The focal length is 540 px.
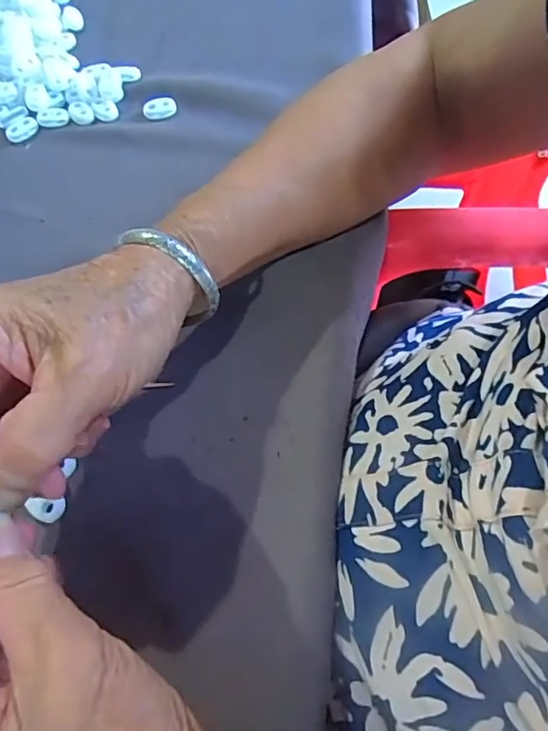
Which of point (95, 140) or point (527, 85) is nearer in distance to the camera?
point (527, 85)

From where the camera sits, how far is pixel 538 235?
0.347m

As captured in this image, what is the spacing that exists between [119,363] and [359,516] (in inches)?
4.93

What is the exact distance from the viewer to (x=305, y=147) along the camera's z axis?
26.8 cm

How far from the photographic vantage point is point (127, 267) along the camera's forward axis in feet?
0.699

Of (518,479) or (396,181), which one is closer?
(518,479)

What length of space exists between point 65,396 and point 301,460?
120mm

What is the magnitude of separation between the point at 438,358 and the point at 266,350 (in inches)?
3.49

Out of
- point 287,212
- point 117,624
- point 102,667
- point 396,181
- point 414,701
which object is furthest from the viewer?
point 396,181

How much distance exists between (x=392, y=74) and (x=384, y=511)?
226mm

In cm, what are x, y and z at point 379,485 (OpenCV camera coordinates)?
(4.7, 5.4, 24.0)

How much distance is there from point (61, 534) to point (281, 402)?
121mm

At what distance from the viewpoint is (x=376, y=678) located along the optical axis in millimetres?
224

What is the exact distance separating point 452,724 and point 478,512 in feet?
0.257

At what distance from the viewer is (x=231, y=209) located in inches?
9.67

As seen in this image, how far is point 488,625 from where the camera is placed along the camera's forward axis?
0.204 m

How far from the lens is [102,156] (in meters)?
0.361

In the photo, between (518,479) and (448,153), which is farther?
(448,153)

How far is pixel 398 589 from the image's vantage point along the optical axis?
219 mm

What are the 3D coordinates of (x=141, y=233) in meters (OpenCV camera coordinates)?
(-0.056, -0.056, 0.230)

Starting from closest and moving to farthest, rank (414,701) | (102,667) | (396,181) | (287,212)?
(102,667) → (414,701) → (287,212) → (396,181)

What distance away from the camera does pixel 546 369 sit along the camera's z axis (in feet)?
0.598

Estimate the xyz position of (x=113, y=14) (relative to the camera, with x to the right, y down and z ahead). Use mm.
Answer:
(-128, -280, 429)
